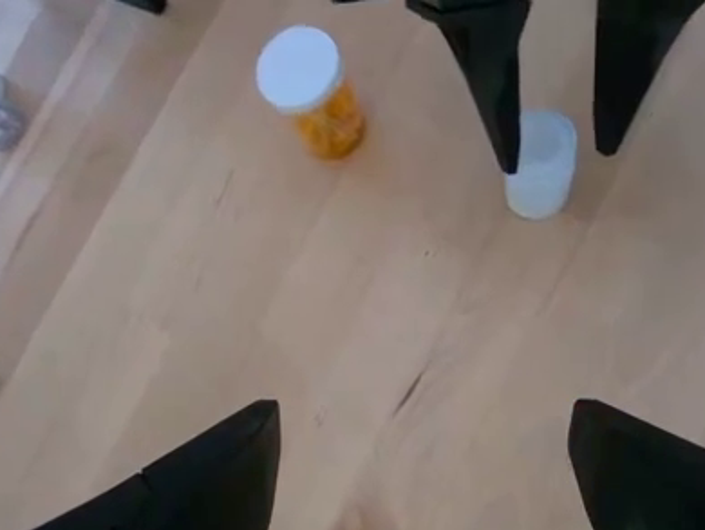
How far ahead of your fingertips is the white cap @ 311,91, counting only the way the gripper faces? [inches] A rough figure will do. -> About 9 in along the axis.
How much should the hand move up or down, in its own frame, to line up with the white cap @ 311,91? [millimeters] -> Move the gripper 69 mm up.
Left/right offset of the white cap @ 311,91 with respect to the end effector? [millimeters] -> I'd say 39 mm to the left.
